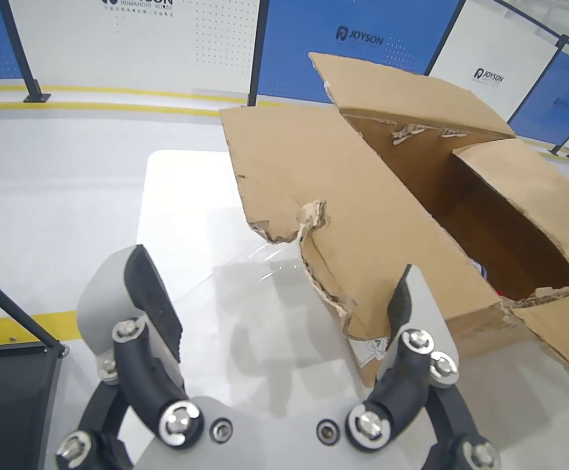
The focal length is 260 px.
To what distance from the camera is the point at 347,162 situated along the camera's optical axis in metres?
0.21

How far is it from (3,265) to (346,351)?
3.881 feet

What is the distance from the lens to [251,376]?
0.22 meters

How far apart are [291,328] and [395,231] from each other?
0.502 ft

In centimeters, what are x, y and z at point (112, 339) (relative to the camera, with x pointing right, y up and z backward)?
(-5.5, -3.3, -7.5)

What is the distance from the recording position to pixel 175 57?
175.0 centimetres

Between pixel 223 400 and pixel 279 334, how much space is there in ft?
0.27

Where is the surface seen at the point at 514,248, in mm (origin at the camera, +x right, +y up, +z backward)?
(334, -19, -367)

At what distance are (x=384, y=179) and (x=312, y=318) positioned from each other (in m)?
0.16

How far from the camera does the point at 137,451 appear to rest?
16.6 cm

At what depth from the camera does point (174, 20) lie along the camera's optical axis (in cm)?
159.4

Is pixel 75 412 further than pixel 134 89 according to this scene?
No

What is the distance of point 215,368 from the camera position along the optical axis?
8.56 inches

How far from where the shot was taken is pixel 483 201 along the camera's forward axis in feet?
1.33

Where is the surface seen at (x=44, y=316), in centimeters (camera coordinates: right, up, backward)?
(-76.1, -25.4, -72.7)

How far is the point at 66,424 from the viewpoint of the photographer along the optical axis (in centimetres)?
56.2

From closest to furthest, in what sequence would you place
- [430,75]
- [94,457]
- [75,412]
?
[94,457] < [75,412] < [430,75]

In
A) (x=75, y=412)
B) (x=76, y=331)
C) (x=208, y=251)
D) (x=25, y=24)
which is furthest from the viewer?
(x=25, y=24)

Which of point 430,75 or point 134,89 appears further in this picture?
point 430,75

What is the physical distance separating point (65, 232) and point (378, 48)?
234.4 centimetres

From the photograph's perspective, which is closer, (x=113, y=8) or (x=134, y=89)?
(x=113, y=8)

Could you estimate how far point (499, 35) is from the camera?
2051 millimetres

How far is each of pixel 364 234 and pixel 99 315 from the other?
5.75 inches
